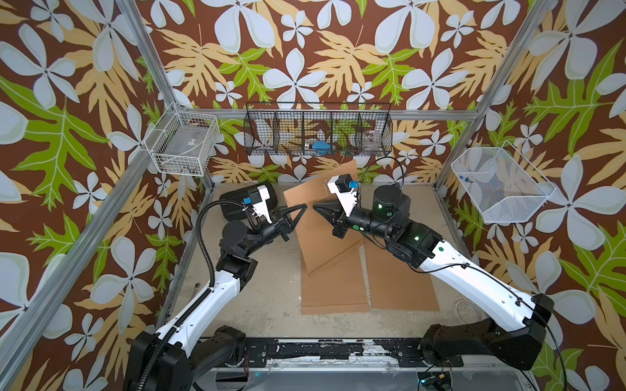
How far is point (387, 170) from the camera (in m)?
1.206
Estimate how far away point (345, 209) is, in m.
0.539
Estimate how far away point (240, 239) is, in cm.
53.1
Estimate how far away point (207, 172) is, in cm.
120.0
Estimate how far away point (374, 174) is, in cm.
122.1
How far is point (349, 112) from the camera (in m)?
0.933
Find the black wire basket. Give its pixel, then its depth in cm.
(306, 129), 99.1 cm
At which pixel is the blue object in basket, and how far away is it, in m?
(321, 147), 0.958 m
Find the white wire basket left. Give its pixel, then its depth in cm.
(191, 139), 88.5 cm
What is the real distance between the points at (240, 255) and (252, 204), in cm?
12.4
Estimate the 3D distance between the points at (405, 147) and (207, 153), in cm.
85.1
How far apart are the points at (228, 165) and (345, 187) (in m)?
0.851
